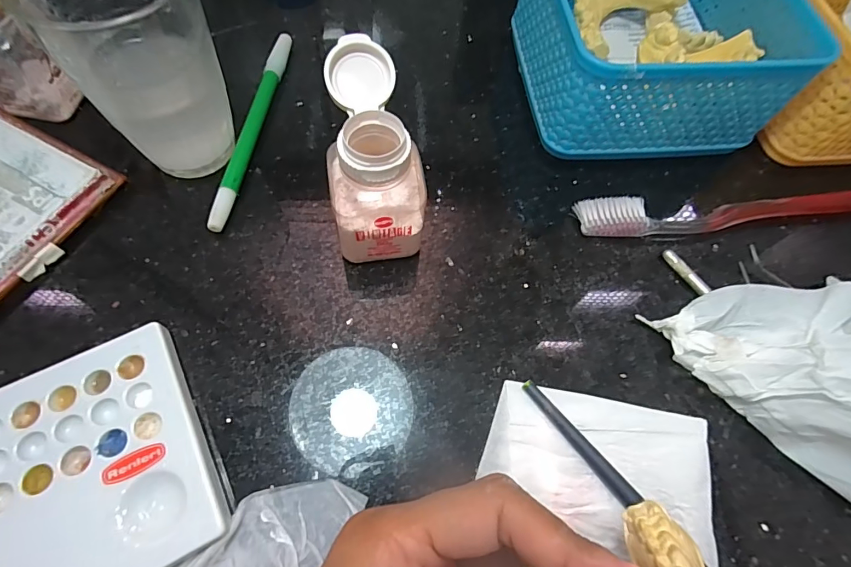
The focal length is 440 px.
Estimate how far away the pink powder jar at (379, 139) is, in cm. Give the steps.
Edge pixels: (358, 34), (386, 260)
True size across the line of sight ≈ 10.4 cm
Size in pixels = √((386 - 358)² + (260 - 34)²) = 228 px
Depth = focal length · true size / size in pixels = 440 · 10.4 / 228 = 20.1 cm
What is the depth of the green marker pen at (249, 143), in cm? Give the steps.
Edge pixels: (287, 34), (213, 232)
True size across the line of sight ≈ 12.2 cm
Size in pixels = √((287 - 213)² + (232 - 34)²) = 211 px
Depth = focal length · true size / size in pixels = 440 · 12.2 / 211 = 25.4 cm
